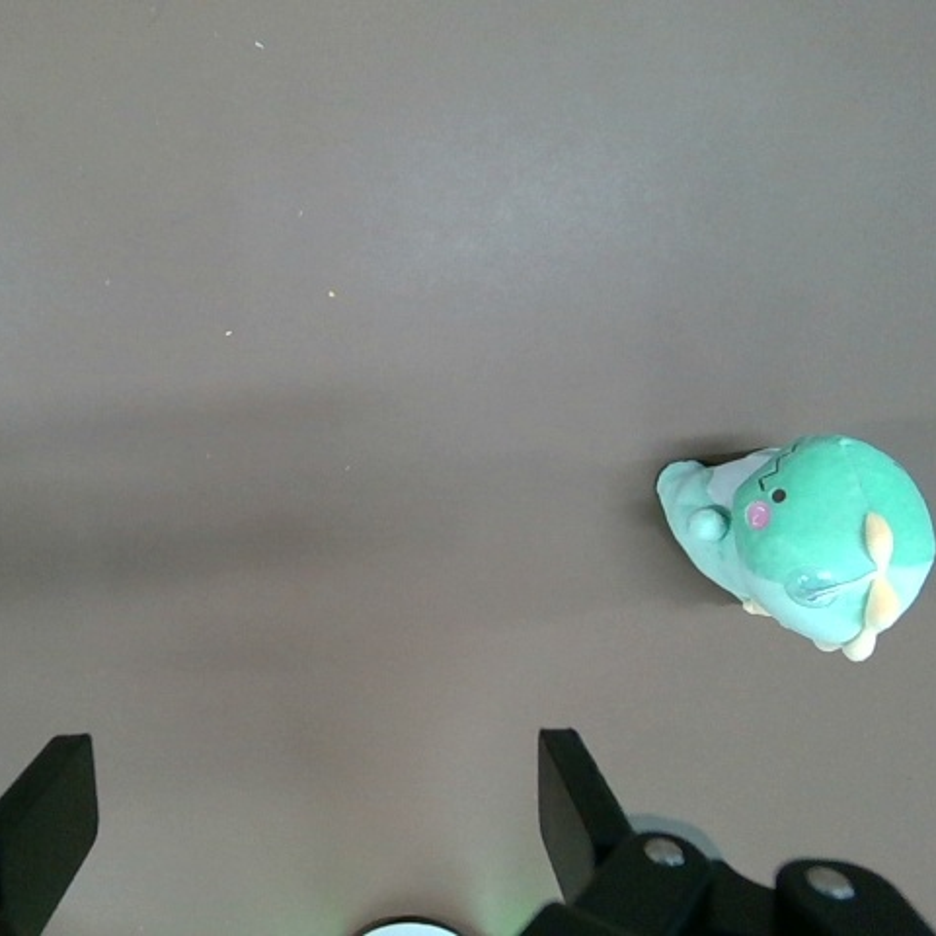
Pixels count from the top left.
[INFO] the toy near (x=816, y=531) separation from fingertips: 36 cm.
